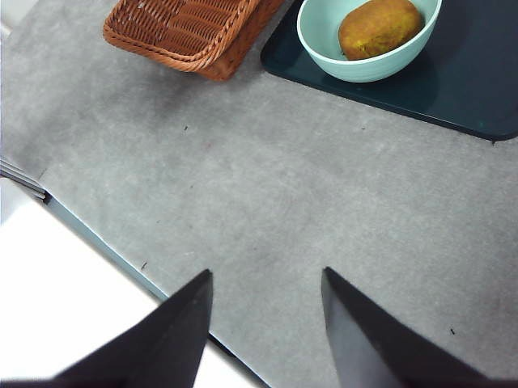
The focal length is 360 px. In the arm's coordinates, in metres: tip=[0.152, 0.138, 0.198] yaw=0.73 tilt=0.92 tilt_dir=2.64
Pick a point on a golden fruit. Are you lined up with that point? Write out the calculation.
Golden fruit: at (380, 27)
Going straight down, the gripper lands at: (360, 336)
Gap right in the picture ≈ 0.053 m
Gap up in the picture ≈ 0.237 m
Picture right, in the arm's axes = (cos(yaw), sin(yaw)) = (cos(0.73), sin(0.73)) = (0.745, 0.667)
Picture up, in the arm's axes = (-sin(yaw), cos(yaw)) = (-0.667, 0.745)
Move = gap right × picture right + gap up × picture up = 0.053 × (0.745, 0.667) + 0.237 × (-0.667, 0.745) = (-0.119, 0.212) m
New position = tip + move = (0.152, 0.138) + (-0.119, 0.212) = (0.033, 0.350) m
Distance to move = √((-0.119)² + 0.212²) = 0.243 m
Lined up (within 0.02 m)? 0.243 ≥ 0.02, so no
